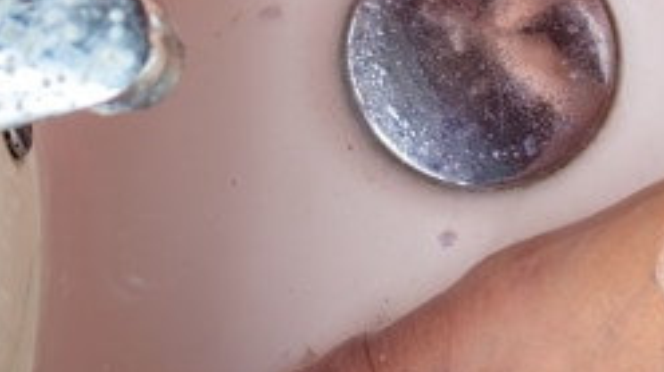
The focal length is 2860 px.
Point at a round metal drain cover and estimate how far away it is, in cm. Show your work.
Location: (483, 54)
Edges: (352, 12), (611, 100)
Span in pixels = √((611 − 352)² + (100 − 12)²) = 274 px
True span ≈ 6.3 cm
Depth = focal length × true span / span in pixels = 2860 × 6.3 / 274 = 65.8 cm
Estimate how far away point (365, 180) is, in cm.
65.4
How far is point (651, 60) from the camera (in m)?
0.670
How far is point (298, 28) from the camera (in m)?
0.665
